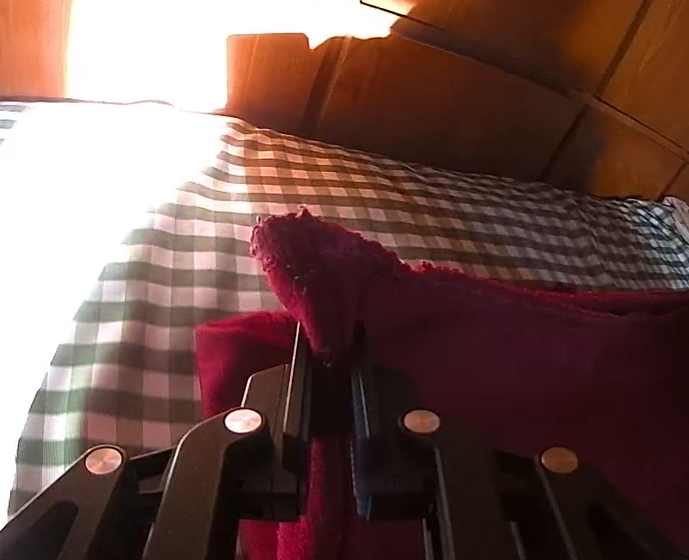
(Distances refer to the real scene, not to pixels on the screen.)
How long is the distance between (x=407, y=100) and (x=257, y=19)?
184 mm

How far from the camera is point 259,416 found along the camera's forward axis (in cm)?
7.9

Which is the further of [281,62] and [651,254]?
[651,254]

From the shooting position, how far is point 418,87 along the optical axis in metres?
0.445

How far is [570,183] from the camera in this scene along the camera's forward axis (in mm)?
621

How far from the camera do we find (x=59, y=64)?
32.8 centimetres

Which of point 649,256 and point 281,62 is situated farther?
point 649,256

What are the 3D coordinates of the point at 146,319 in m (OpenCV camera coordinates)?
(-0.117, 0.026, 0.249)

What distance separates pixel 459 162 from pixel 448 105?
90mm

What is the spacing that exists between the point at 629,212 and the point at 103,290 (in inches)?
31.63

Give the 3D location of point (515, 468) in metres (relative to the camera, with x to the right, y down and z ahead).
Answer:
(0.032, 0.036, 0.075)

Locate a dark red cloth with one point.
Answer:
[544, 379]

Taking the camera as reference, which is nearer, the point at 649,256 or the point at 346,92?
the point at 346,92

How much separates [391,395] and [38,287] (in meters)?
0.239

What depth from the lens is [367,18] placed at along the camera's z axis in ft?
1.223

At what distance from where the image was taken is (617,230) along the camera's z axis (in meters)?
0.586

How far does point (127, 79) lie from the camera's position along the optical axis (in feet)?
1.192

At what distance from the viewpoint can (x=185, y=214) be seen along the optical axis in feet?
1.025
